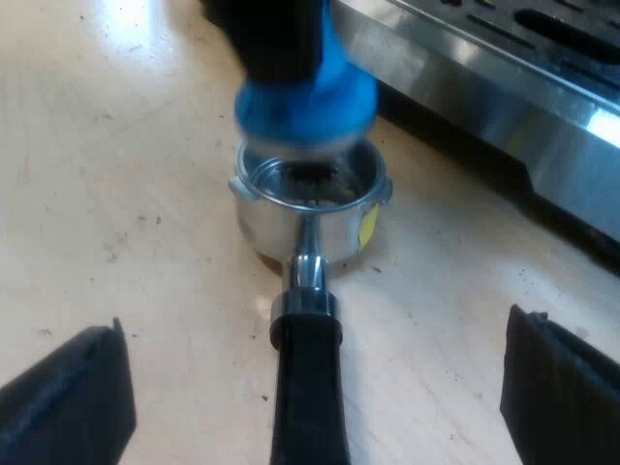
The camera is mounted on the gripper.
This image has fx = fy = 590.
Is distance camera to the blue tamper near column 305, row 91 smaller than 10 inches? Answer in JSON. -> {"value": true}
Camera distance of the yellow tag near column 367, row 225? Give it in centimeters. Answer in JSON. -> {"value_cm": 23.5}
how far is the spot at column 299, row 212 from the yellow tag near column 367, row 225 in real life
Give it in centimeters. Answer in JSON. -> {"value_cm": 3.3}
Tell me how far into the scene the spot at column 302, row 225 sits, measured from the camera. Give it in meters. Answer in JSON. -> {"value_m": 0.219}
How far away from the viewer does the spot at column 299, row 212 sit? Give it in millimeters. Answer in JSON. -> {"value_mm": 214}
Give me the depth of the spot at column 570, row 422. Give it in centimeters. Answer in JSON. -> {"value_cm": 8.6}
